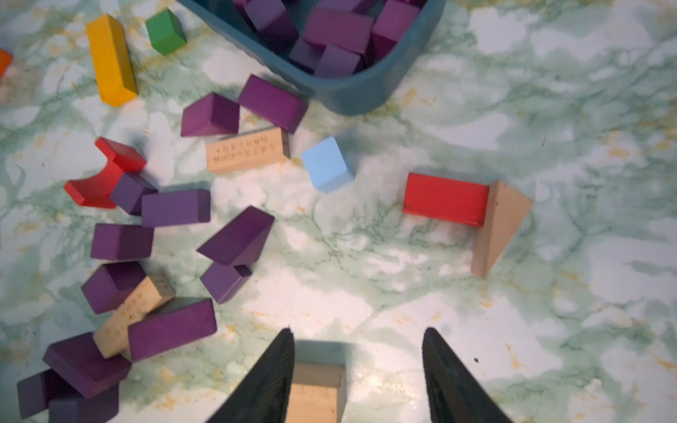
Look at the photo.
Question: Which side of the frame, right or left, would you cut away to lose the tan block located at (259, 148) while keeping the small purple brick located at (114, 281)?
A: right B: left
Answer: A

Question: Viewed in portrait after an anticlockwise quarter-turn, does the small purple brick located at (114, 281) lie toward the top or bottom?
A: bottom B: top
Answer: A

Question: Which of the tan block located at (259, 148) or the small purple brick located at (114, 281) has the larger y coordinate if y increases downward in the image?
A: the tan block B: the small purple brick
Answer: B

